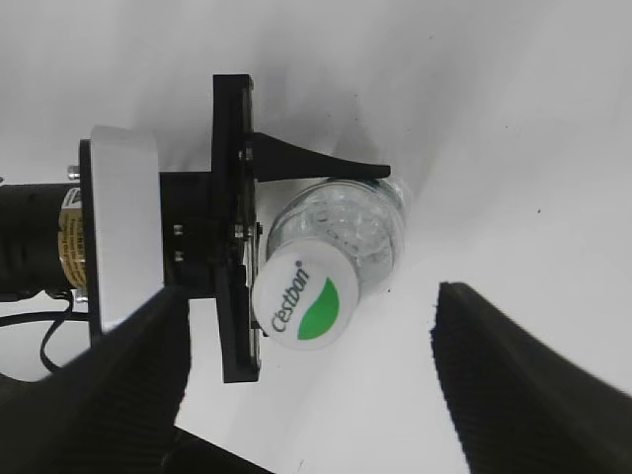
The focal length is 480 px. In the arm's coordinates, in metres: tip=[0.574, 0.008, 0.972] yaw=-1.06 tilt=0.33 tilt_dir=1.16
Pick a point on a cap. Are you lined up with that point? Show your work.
Cap: at (298, 297)
Where the gripper would land: (327, 293)
Offset right in the image ≈ -0.008 m
Offset up in the image ≈ -0.001 m
Image right, in the arm's axes = (cos(yaw), sin(yaw)) = (cos(-1.06), sin(-1.06)) = (0.489, -0.872)
Image up, in the arm's axes = (-sin(yaw), cos(yaw)) = (0.872, 0.489)
Move = offset right × image right + offset up × image up = -0.008 × (0.489, -0.872) + (-0.001) × (0.872, 0.489) = (-0.005, 0.006) m
Target = tip + move = (0.574, 0.008) + (-0.005, 0.006) = (0.569, 0.014) m
Distance to move = √((-0.005)² + 0.006²) = 0.008 m
Lined up (within 0.02 m)? 0.008 < 0.02, so yes
